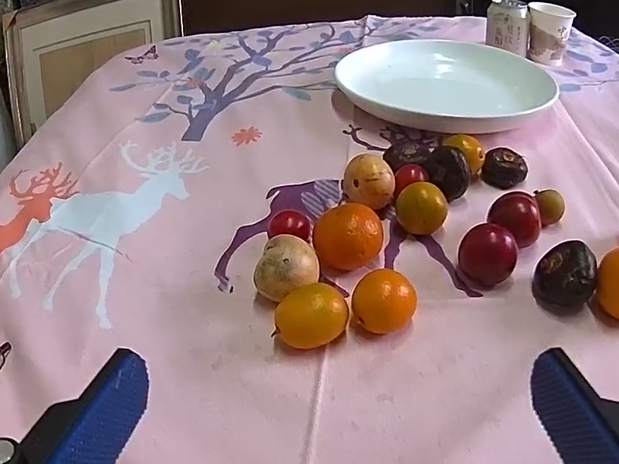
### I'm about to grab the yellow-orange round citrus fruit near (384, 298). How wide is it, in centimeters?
approx. 3.7 centimeters

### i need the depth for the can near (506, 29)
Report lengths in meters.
approx. 0.596 meters

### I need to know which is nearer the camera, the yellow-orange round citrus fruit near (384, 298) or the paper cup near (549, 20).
the yellow-orange round citrus fruit

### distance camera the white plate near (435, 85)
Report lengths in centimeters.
approx. 54.8 centimeters

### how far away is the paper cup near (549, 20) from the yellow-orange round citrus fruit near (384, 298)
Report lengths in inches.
approx. 21.2 inches

